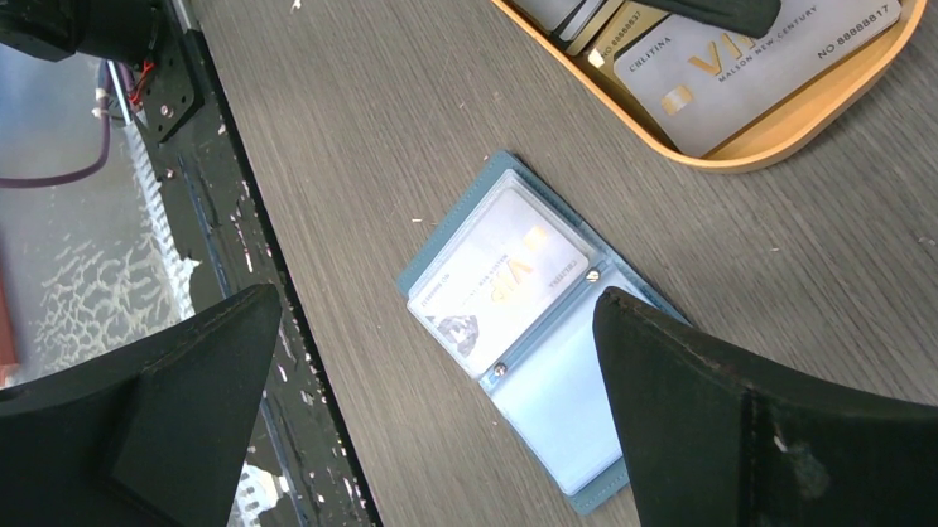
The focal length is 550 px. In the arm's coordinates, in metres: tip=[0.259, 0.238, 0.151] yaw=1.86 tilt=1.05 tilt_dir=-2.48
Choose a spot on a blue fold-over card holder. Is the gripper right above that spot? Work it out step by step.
Blue fold-over card holder: at (514, 267)
Where the gripper would land: (581, 285)
Offset right in the picture: about -0.032 m
Offset up in the picture: about 0.008 m
Picture right, in the arm's axes = (cos(yaw), sin(yaw)) = (cos(1.86), sin(1.86)) = (-0.285, 0.958)
Picture up, in the arm's axes = (-sin(yaw), cos(yaw)) = (-0.958, -0.285)
Move = offset right * picture right + offset up * picture up = -0.032 * (-0.285, 0.958) + 0.008 * (-0.958, -0.285) = (0.001, -0.033) m
Goal = tip + move = (0.259, 0.238) + (0.001, -0.033) = (0.260, 0.205) m
Length of the move = sqrt(0.001^2 + (-0.033)^2) = 0.033 m
Lined up (within 0.02 m)? 0.033 >= 0.02, so no
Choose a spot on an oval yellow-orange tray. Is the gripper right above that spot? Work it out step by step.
Oval yellow-orange tray: at (793, 122)
Where the gripper would land: (581, 285)
Offset right in the picture: about 0.089 m
Offset up in the picture: about 0.067 m
Picture right, in the arm's axes = (cos(yaw), sin(yaw)) = (cos(1.86), sin(1.86)) = (-0.285, 0.958)
Picture up, in the arm's axes = (-sin(yaw), cos(yaw)) = (-0.958, -0.285)
Move = offset right * picture right + offset up * picture up = 0.089 * (-0.285, 0.958) + 0.067 * (-0.958, -0.285) = (-0.090, 0.066) m
Goal = tip + move = (0.259, 0.238) + (-0.090, 0.066) = (0.169, 0.304) m
Length of the move = sqrt((-0.090)^2 + 0.066^2) = 0.112 m
Lined up (within 0.02 m)? 0.112 >= 0.02, so no
